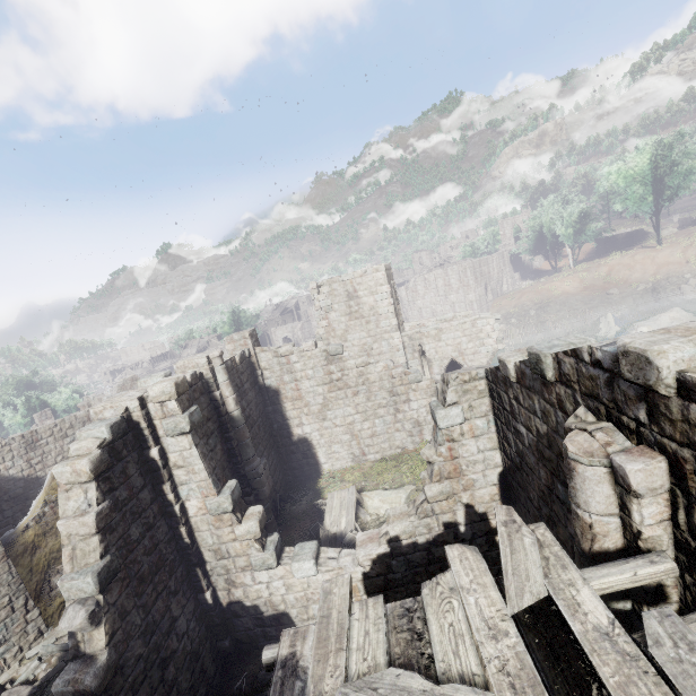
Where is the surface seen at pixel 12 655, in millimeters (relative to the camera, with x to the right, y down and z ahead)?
(-11454, 10538, 12176)

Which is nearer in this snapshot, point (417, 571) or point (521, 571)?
point (521, 571)

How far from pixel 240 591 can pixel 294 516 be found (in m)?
6.38

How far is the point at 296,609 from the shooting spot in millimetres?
10125

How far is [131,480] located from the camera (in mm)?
8489

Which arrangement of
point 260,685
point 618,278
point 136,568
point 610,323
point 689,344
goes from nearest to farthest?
point 689,344
point 136,568
point 260,685
point 610,323
point 618,278

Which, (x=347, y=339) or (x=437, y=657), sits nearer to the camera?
(x=437, y=657)

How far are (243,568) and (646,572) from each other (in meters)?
9.59

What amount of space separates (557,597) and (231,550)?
8.97 meters

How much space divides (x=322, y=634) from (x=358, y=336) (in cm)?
1960

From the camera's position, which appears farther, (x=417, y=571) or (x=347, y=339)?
(x=347, y=339)

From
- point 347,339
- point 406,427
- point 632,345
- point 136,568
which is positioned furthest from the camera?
point 347,339

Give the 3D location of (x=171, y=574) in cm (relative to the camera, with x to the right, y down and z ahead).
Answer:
(-445, 570, 900)

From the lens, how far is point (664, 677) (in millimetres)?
2578

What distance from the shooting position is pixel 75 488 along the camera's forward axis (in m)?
7.36

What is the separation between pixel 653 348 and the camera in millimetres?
3248

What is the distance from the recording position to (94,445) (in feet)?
25.5

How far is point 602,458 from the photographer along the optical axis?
3890 mm

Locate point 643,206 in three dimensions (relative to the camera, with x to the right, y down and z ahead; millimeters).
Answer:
(34823, -16667, 43028)

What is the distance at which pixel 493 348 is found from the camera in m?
22.7

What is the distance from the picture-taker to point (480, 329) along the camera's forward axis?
22.6 metres

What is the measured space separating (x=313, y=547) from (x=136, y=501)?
16.0 feet

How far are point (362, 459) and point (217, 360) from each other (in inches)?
381
